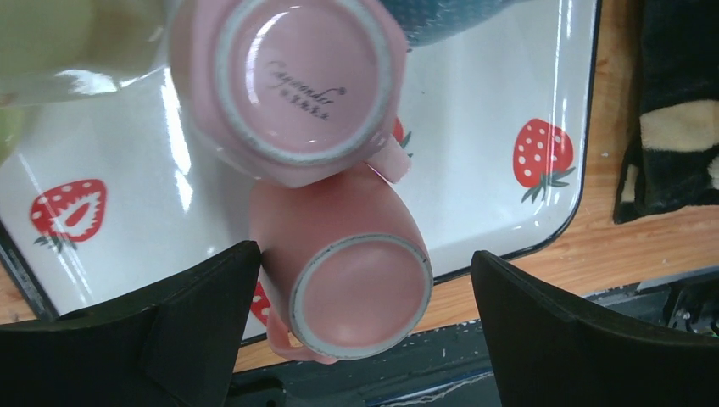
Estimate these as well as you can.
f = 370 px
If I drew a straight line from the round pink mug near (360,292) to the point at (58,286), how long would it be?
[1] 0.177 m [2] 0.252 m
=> 1
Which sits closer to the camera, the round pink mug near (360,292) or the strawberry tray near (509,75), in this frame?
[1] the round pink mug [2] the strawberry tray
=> 1
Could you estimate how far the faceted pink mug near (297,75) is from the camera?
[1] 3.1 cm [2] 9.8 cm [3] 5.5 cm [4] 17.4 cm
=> 2
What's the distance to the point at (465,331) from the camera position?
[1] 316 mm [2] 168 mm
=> 1
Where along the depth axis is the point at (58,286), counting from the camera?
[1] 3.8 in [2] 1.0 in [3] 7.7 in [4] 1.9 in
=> 3
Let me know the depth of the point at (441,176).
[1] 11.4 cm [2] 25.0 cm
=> 2
